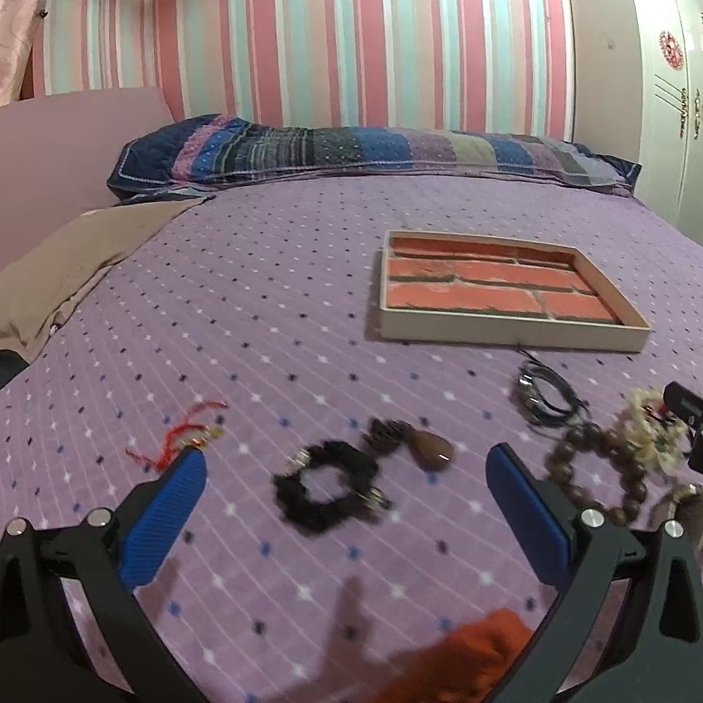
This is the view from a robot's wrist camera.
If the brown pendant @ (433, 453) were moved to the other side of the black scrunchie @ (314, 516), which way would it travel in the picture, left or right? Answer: Left.
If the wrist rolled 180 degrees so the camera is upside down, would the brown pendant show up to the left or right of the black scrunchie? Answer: Left.
